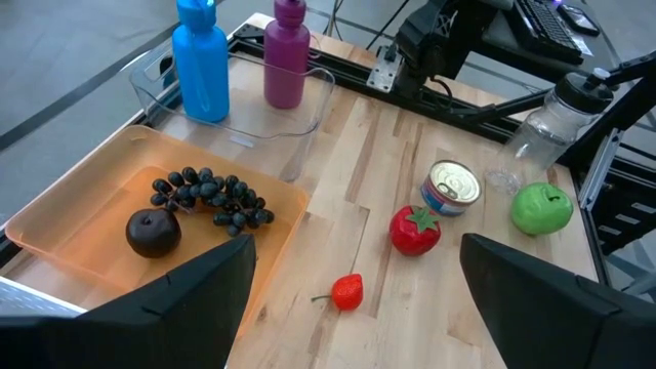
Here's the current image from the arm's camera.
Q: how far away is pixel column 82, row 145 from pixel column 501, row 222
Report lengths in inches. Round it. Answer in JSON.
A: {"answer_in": 69}
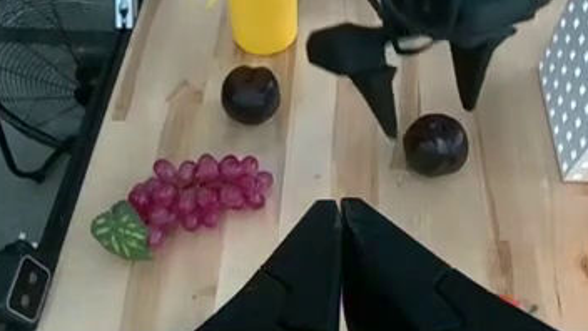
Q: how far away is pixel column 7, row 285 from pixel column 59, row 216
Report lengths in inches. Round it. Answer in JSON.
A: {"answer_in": 4}
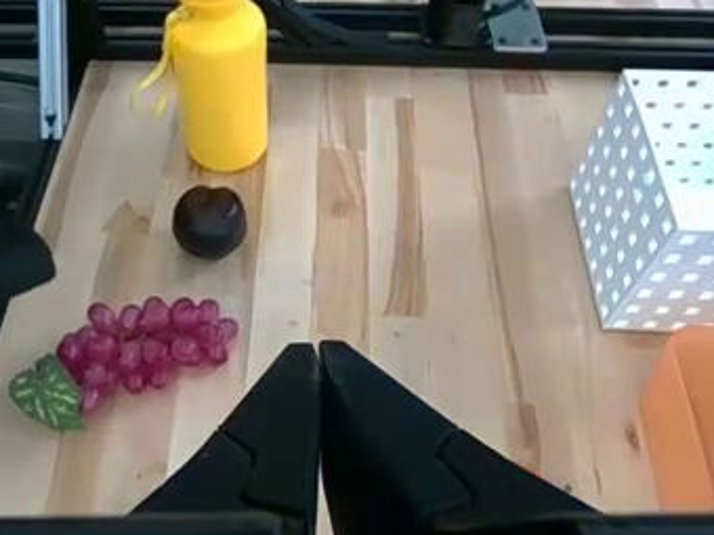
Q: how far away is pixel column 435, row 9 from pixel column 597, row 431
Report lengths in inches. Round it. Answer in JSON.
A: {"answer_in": 15}
